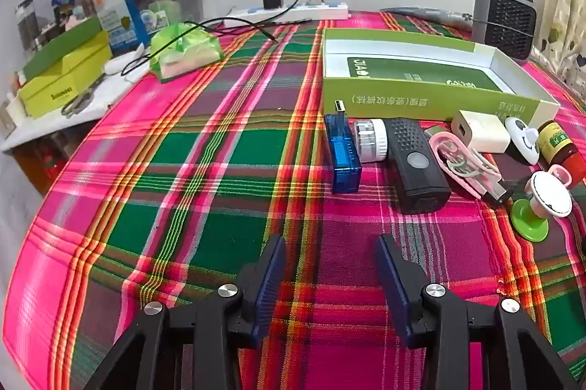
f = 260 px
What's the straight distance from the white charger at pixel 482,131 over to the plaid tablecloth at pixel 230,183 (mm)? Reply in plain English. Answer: Best guess: 177 mm.
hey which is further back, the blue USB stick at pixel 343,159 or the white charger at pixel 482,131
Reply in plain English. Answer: My answer is the white charger.
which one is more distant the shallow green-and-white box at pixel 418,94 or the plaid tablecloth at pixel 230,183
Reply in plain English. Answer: Looks like the shallow green-and-white box.
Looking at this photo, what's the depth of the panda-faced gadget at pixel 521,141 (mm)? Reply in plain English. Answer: The depth is 157 mm.
